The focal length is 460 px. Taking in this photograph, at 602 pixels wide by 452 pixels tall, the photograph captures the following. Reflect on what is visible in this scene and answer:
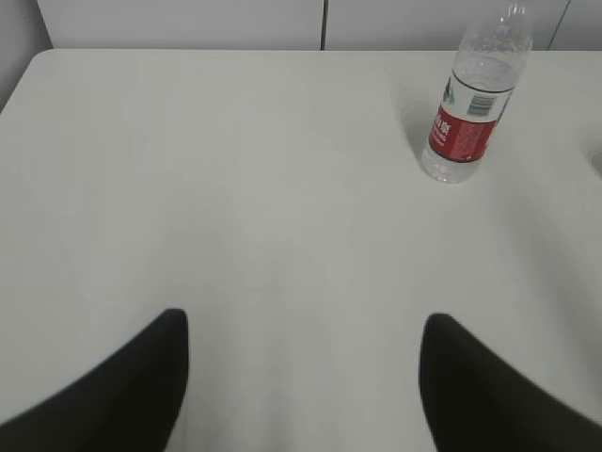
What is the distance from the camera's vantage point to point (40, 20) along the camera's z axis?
2.220 feet

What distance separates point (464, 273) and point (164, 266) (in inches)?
10.75

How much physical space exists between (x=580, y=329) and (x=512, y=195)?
16.1 centimetres

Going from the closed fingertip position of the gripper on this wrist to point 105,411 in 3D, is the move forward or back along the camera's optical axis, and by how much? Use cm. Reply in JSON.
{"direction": "back", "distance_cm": 4.5}

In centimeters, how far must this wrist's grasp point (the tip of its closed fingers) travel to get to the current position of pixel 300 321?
27.2

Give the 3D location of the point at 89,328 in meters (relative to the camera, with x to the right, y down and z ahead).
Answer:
(-0.169, 0.095, 0.374)

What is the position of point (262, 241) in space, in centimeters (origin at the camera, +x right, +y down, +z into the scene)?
(-3.6, 3.0, 44.3)

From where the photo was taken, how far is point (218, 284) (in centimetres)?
40.6

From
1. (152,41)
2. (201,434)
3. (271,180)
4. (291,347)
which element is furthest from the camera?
(152,41)

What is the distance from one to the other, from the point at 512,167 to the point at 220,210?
33.5 cm

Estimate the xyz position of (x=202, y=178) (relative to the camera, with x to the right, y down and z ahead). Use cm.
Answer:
(-10.6, -3.4, 49.8)

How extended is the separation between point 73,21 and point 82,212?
0.348 m

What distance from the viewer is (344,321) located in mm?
388

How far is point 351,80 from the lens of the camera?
650 mm

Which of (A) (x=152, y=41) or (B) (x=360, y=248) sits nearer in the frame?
(B) (x=360, y=248)

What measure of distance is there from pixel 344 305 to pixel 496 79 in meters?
0.245

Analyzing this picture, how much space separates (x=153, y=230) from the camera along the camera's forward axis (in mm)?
446

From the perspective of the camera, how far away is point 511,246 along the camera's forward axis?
45.2 cm

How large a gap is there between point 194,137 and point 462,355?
1.614ft

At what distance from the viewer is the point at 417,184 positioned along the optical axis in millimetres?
510

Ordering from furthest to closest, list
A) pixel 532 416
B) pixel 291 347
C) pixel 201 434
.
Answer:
pixel 291 347
pixel 201 434
pixel 532 416

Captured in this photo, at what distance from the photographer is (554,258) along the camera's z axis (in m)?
0.443

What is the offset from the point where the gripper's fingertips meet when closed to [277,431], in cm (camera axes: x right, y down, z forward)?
(-1.9, 12.0, 20.7)

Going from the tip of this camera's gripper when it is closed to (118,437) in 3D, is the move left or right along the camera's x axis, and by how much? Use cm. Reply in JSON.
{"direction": "left", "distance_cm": 3.3}

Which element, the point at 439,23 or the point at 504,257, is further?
the point at 439,23

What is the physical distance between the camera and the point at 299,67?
66.7cm

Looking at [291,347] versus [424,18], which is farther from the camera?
[424,18]
